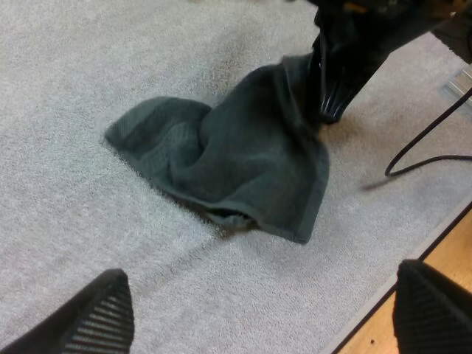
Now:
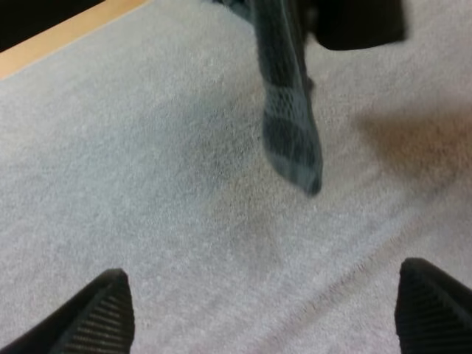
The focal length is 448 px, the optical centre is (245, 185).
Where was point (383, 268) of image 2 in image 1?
[243, 236]
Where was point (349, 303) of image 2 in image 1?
[206, 268]
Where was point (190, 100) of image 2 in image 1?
[58, 37]
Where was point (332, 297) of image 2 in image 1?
[191, 262]
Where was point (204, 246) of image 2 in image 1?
[57, 200]
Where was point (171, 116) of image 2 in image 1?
[32, 51]
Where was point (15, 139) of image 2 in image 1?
out of view
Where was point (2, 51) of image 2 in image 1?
out of view
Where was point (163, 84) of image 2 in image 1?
[27, 13]
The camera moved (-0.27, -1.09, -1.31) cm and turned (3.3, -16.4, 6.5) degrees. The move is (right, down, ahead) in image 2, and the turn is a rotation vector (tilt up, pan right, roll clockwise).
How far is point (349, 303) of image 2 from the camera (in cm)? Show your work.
Match in image 1: (206, 268)
Lens distortion: small
With the camera's turn undone = (206, 268) rotated by (-3.3, 16.4, -6.5) degrees = (347, 294)
Disparity in y = 294 - 303 = -9 px, too small to triangulate
Depth by eye: about 40.5 cm
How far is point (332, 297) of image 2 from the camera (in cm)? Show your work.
Match in image 1: (191, 262)
Lens distortion: small
With the camera's turn undone = (191, 262) rotated by (-3.3, 16.4, -6.5) degrees = (331, 288)
Disparity in y = 288 - 297 = -9 px, too small to triangulate
Depth by eye: about 40.9 cm
